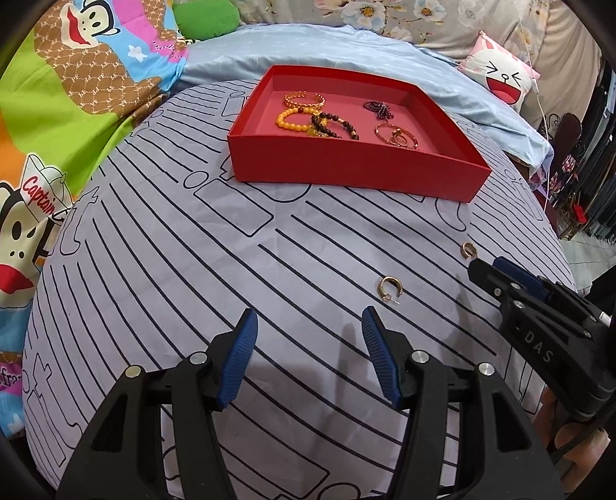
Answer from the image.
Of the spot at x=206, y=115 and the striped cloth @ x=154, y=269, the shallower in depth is the striped cloth @ x=154, y=269.
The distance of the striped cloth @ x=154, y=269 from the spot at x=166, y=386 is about 11.5 centimeters.
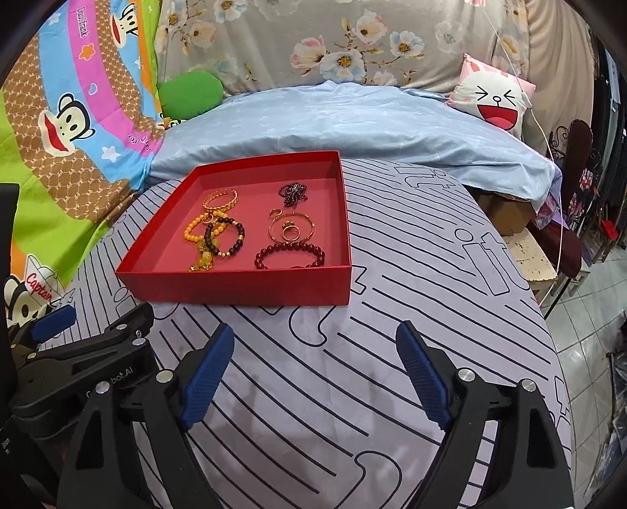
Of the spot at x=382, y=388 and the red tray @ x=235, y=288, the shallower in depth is the spot at x=382, y=388.
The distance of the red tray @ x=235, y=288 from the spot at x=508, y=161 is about 66.4 centimeters.
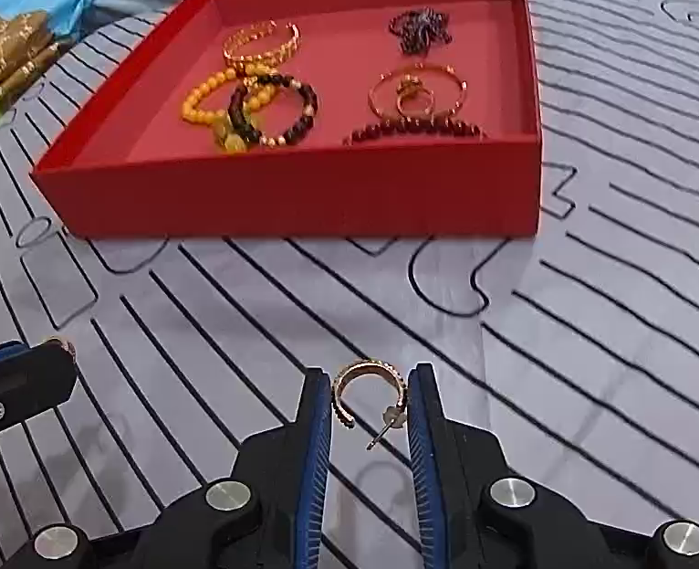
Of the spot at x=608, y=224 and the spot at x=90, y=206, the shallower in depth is the spot at x=608, y=224.
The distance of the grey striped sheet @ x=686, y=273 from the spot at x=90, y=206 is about 27.2 centimeters.
